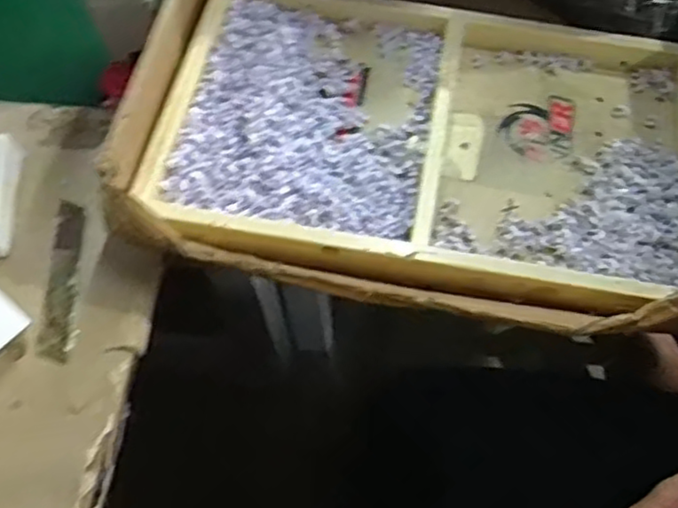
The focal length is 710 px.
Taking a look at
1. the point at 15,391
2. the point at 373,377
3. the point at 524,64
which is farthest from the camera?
the point at 373,377

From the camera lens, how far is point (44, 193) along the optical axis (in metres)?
0.445

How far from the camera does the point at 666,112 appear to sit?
44.3 cm

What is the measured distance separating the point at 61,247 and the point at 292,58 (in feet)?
0.595

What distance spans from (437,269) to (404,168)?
0.077 meters

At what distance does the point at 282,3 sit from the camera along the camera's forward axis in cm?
48.5

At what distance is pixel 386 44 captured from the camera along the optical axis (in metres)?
0.476

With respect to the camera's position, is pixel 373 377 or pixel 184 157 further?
pixel 373 377

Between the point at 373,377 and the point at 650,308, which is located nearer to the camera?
the point at 650,308

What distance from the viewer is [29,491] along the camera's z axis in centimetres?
36.1

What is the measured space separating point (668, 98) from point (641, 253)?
0.127m

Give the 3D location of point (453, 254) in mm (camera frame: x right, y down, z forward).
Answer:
(64, 0, 383)

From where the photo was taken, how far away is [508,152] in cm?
43.4

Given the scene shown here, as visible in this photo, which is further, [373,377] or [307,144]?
[373,377]

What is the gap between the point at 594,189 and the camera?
414 millimetres

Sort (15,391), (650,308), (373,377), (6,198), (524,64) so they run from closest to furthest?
(650,308) → (15,391) → (6,198) → (524,64) → (373,377)

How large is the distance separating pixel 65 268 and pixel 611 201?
1.048ft

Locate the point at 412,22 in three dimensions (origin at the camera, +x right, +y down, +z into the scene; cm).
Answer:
(5.0, -15.7, 47.5)

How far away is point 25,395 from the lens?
0.384 m

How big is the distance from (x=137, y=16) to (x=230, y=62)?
2.46 inches

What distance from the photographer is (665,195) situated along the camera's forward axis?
15.91 inches

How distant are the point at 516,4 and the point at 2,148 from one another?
14.15 inches

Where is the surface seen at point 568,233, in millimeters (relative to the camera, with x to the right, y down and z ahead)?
(133, -12, 398)
